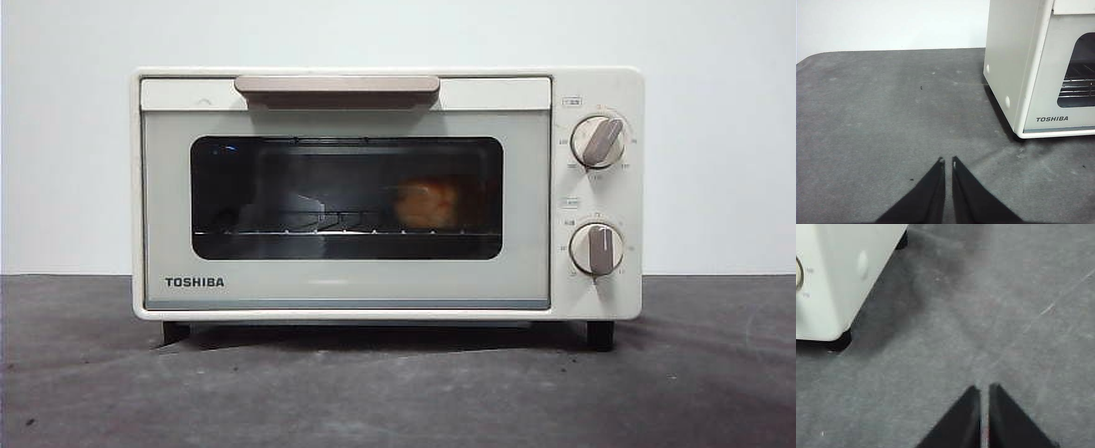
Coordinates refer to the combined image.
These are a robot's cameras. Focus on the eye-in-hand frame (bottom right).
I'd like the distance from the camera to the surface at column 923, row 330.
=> approximately 33.3 cm
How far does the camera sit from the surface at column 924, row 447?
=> approximately 9.1 cm
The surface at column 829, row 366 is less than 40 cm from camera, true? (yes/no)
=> yes
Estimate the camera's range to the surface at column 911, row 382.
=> approximately 29.4 cm
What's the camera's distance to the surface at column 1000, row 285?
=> approximately 37.3 cm
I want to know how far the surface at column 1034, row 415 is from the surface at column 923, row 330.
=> approximately 10.6 cm
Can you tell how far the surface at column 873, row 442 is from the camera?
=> approximately 26.2 cm
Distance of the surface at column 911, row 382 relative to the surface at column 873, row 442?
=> approximately 4.7 cm
